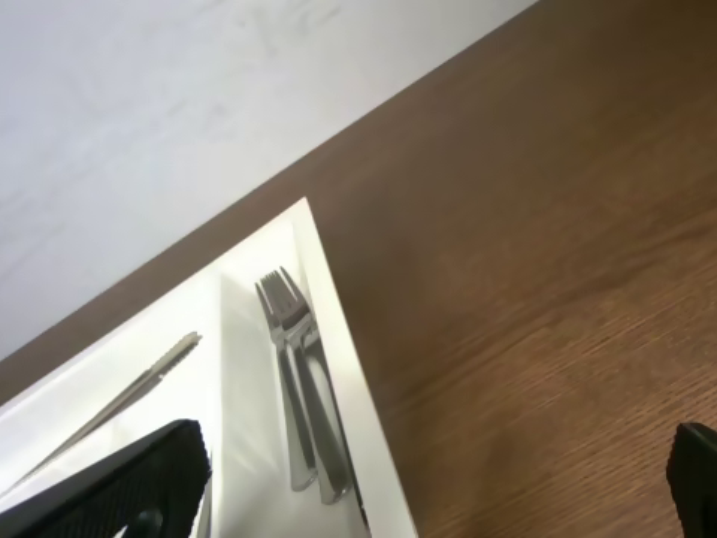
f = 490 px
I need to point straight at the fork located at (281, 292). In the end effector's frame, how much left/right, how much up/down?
Move 4.7 in to the left and 4.0 in down.
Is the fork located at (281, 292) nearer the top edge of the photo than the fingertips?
Yes.
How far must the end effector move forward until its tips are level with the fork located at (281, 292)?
10.3 in more.
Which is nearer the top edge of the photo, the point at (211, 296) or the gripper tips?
The point at (211, 296) is closer to the top edge than the gripper tips.
